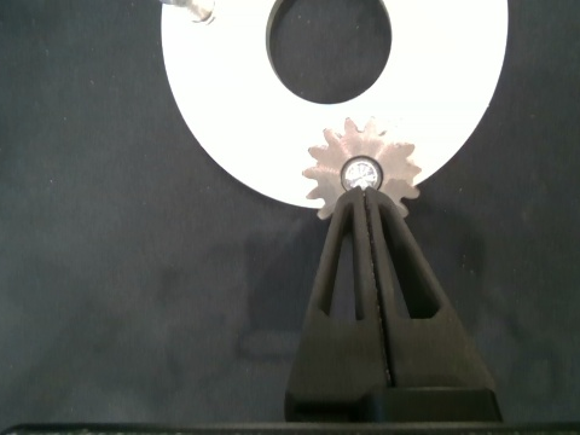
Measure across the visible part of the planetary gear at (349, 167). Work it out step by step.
Real span ~ 3.9 cm
Edge pixels: (306, 169), (416, 166)
Apparent span = sqrt((416 - 306)**2 + (169 - 166)**2) = 110 px
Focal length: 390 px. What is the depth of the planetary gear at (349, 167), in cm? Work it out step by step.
Depth = focal length * real span / apparent span = 390 * 3.9 / 110 = 13.8 cm
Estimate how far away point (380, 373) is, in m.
0.07
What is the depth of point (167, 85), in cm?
17.2
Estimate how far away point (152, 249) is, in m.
0.19
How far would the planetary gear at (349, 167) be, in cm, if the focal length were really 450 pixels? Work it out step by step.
Depth = focal length * real span / apparent span = 450 * 3.9 / 110 = 16.0 cm
